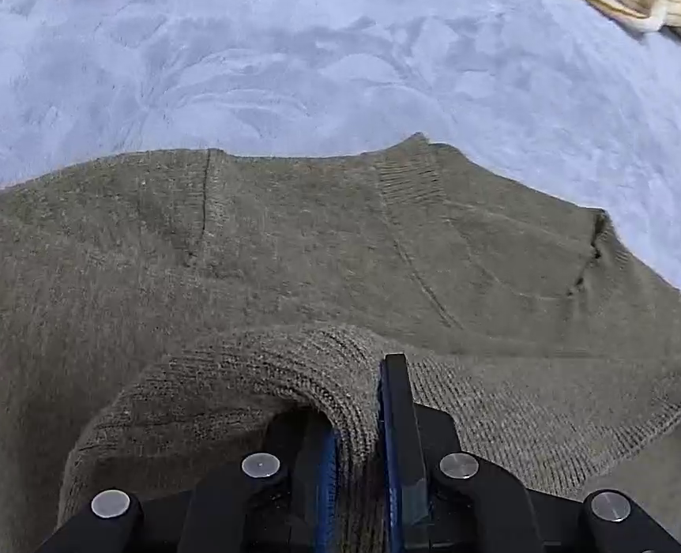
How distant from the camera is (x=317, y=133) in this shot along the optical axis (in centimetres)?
20.9

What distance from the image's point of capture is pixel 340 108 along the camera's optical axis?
0.215 metres

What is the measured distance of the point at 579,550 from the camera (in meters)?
0.063

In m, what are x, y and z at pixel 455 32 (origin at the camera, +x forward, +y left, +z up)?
(0.242, -0.064, 0.135)

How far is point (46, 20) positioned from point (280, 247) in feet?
0.471

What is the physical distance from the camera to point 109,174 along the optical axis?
0.168 meters

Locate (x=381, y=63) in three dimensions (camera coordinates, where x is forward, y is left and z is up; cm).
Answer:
(22.5, -2.0, 10.5)

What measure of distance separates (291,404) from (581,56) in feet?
1.015

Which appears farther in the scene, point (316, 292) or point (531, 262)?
point (531, 262)

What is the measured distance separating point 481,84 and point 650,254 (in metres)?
0.181

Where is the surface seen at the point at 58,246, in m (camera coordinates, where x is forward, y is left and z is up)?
(0.156, 0.103, 0.009)

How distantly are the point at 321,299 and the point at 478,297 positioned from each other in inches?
3.16

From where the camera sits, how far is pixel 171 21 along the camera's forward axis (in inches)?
7.27

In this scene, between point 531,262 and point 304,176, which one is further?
point 531,262

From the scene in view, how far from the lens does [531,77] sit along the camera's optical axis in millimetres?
259

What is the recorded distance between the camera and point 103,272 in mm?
162

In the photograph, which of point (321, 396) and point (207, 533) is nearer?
point (207, 533)

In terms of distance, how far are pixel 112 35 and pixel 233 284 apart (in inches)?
4.66

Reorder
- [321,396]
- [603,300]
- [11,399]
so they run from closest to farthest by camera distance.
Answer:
[321,396] < [11,399] < [603,300]

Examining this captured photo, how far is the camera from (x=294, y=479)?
0.081 metres

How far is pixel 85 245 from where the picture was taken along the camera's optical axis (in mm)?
161

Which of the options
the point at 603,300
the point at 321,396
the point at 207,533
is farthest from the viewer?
the point at 603,300

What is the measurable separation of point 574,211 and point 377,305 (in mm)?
145
